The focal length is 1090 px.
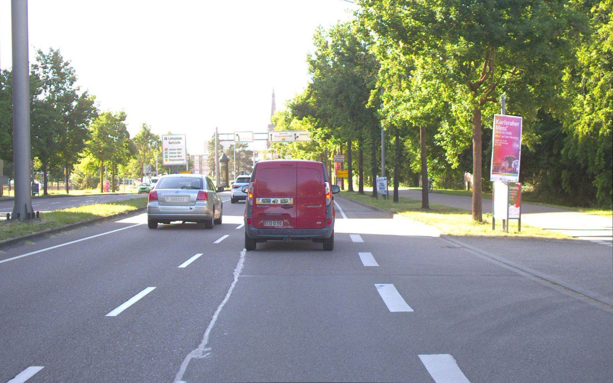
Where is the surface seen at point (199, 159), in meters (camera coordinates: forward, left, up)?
(72.45, 6.94, 1.87)

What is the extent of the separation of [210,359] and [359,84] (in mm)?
49295

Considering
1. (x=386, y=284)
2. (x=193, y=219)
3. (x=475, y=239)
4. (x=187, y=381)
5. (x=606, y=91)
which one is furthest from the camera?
(x=606, y=91)

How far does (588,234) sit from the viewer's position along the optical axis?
86.3 ft

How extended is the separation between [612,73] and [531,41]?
16.6 metres

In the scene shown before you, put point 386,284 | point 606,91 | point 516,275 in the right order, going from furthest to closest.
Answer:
point 606,91 → point 516,275 → point 386,284

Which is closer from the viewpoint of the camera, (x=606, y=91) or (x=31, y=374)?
(x=31, y=374)

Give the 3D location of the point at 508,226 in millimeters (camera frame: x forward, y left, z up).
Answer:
(28686, -5349, -1007)

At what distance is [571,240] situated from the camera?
77.8 ft

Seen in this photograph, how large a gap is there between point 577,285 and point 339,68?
53208 millimetres

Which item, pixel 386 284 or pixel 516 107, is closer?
pixel 386 284

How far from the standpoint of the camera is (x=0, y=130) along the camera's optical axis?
72276 millimetres

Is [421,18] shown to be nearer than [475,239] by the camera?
No

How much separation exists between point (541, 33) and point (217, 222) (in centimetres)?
941

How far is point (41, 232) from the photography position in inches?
920

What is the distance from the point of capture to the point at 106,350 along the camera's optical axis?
9.35 meters

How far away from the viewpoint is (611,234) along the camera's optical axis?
25691 mm

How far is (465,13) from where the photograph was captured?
86.2 feet

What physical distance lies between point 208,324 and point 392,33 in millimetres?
18501

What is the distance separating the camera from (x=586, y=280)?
15660 millimetres

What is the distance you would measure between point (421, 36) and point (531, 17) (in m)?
2.85

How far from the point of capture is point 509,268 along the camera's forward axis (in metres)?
17.7

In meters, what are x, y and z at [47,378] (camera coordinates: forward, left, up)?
(8.07, 1.90, -1.40)
